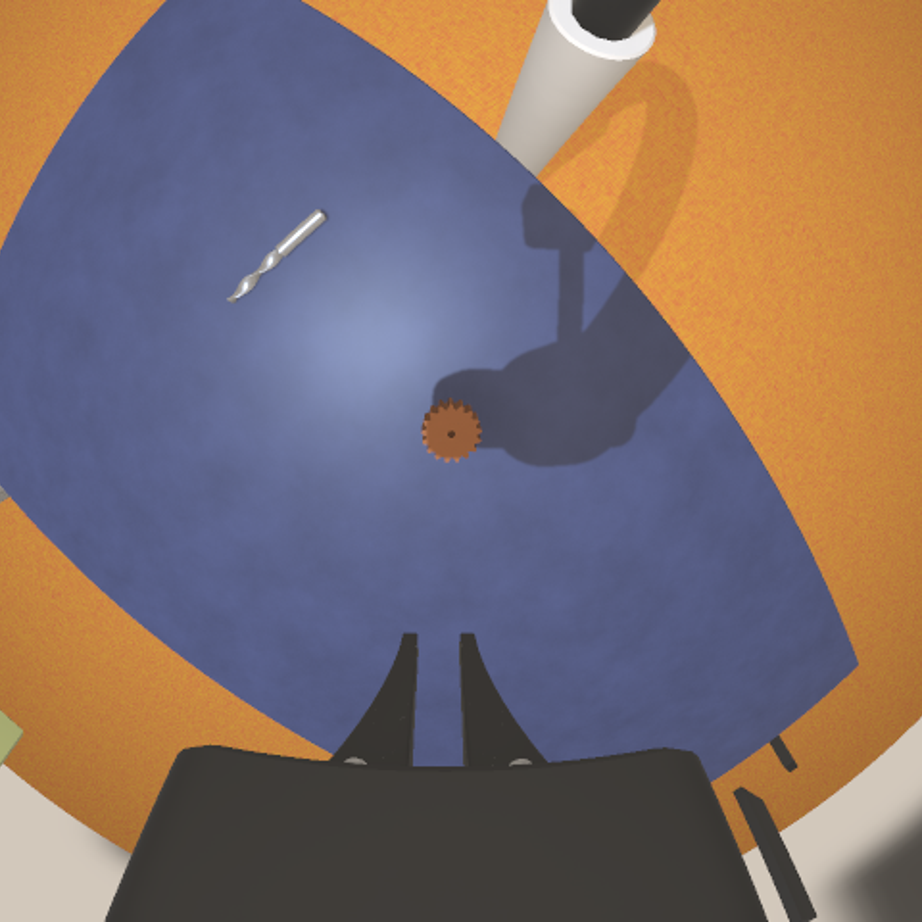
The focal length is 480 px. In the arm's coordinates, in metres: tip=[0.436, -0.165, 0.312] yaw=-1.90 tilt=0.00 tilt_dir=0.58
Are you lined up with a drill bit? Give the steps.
Drill bit: at (281, 252)
Spot straight below the gripper: (440, 439)
Gap right in the image ≈ -0.119 m
Gap up in the image ≈ 0.143 m
Image right, in the arm's axes = (cos(yaw), sin(yaw)) = (cos(-1.90), sin(-1.90)) = (-0.323, -0.946)
Image up, in the arm's axes = (-sin(yaw), cos(yaw)) = (0.946, -0.323)
Move = gap right * image right + gap up * image up = -0.119 * (-0.323, -0.946) + 0.143 * (0.946, -0.323) = (0.174, 0.066) m
New position = tip + move = (0.436, -0.165) + (0.174, 0.066) = (0.610, -0.099) m
Distance to move = sqrt(0.174^2 + 0.066^2) = 0.186 m
Lined up (within 0.02 m)? 0.186 >= 0.02, so no
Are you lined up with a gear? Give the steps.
Gear: at (456, 421)
Spot straight below the gripper: (440, 439)
Gap right in the image ≈ 0.012 m
Gap up in the image ≈ 0.015 m
Image right, in the arm's axes = (cos(yaw), sin(yaw)) = (cos(-1.90), sin(-1.90)) = (-0.323, -0.946)
Image up, in the arm's axes = (-sin(yaw), cos(yaw)) = (0.946, -0.323)
Move = gap right * image right + gap up * image up = 0.012 * (-0.323, -0.946) + 0.015 * (0.946, -0.323) = (0.010, -0.016) m
New position = tip + move = (0.436, -0.165) + (0.010, -0.016) = (0.446, -0.181) m
Distance to move = sqrt(0.010^2 + (-0.016)^2) = 0.019 m
Lined up (within 0.02 m)? 0.019 < 0.02, so yes
